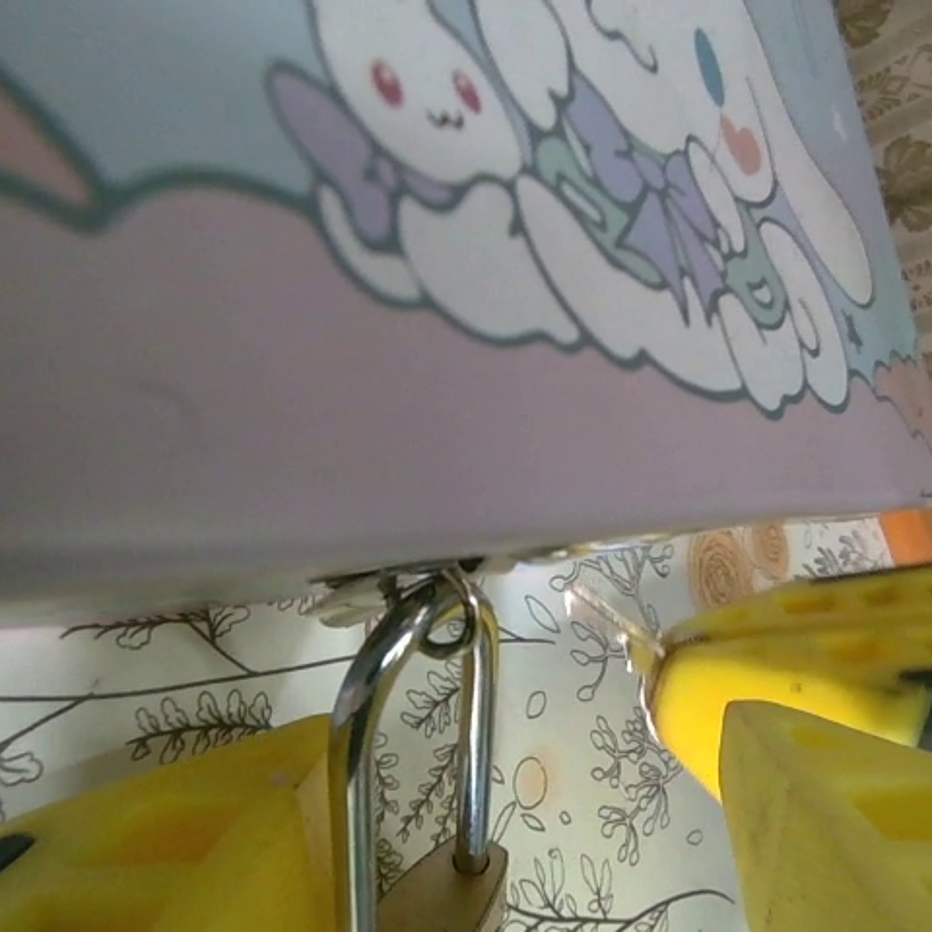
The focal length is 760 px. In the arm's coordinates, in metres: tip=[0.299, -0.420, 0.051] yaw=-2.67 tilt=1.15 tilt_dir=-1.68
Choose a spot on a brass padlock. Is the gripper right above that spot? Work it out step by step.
Brass padlock: pixel (449, 892)
Where the gripper would land: (372, 755)
Error right in the picture ≈ 0.005 m
Error up in the picture ≈ -0.018 m
Picture right, in the arm's axes = (cos(yaw), sin(yaw)) = (cos(-2.67), sin(-2.67)) = (-0.891, -0.454)
Picture up, in the arm's axes = (-sin(yaw), cos(yaw)) = (0.454, -0.891)
Move = error right × picture right + error up × picture up = 0.005 × (-0.891, -0.454) + (-0.018) × (0.454, -0.891) = (-0.013, 0.014) m
Target = tip + move = (0.299, -0.420) + (-0.013, 0.014) = (0.286, -0.406) m
Length of the move = √((-0.013)² + 0.014²) = 0.019 m
Lined up (within 0.02 m)? 0.019 < 0.02, so yes
